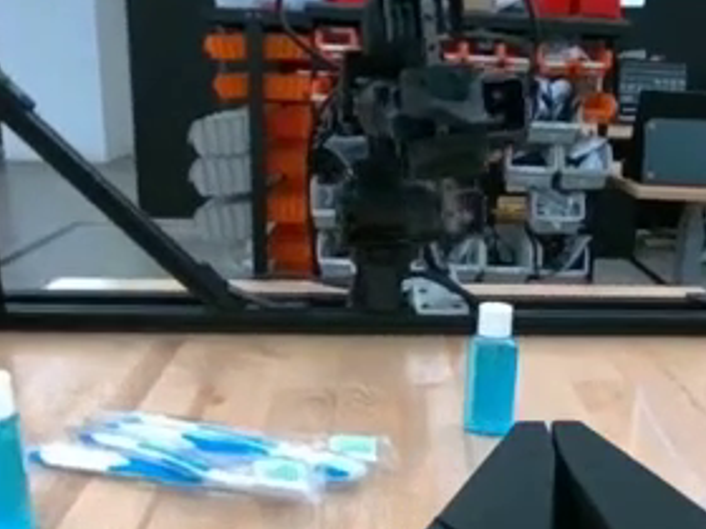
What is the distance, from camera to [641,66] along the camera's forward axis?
14.260 ft

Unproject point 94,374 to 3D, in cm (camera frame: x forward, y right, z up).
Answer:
(67.1, -20.1, -8.8)

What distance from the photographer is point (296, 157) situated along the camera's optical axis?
2.69 m

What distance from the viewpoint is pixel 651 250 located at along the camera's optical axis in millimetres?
3924

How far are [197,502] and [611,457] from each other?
427mm

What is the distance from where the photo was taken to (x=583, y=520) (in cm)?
7.7

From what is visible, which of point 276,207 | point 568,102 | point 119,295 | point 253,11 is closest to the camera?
point 119,295

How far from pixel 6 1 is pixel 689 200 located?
4750mm

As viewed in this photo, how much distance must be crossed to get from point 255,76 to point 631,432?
7.362 feet

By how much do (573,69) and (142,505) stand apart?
2.04 metres

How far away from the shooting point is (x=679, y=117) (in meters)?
2.24

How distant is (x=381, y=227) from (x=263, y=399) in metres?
0.20

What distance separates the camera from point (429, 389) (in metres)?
0.64

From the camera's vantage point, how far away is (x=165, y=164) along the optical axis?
4.36 m

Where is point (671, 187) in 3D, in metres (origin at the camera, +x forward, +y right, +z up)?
(2.232, 0.912, 0.221)

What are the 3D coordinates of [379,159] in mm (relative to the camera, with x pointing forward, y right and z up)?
(722, 26, 91)

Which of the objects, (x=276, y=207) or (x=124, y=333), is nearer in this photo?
(x=124, y=333)

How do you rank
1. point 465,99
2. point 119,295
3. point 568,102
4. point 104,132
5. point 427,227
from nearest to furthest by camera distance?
point 465,99 → point 427,227 → point 119,295 → point 568,102 → point 104,132

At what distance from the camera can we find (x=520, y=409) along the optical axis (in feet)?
1.96

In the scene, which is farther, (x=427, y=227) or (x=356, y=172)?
(x=356, y=172)

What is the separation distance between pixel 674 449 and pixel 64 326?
0.54 m

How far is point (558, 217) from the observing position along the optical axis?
232.8 cm

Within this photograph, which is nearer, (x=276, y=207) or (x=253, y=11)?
(x=253, y=11)
